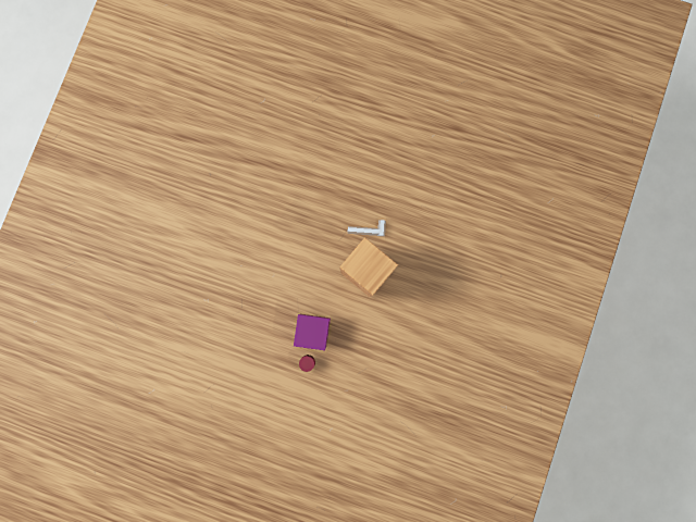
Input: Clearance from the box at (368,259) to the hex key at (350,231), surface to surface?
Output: 1.7 centimeters
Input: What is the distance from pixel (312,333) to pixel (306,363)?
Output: 4.1 centimeters
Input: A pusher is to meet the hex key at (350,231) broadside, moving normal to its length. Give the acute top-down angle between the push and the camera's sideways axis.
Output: 86°
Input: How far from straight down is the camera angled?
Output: 5°
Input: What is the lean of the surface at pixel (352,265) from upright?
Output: 90°
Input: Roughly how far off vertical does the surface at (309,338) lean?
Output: 90°
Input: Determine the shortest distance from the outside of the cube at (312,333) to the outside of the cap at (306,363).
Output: 1.1 centimeters
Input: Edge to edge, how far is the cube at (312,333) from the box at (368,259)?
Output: 5.0 centimeters
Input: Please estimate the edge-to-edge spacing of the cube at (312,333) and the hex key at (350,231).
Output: 10.6 centimeters
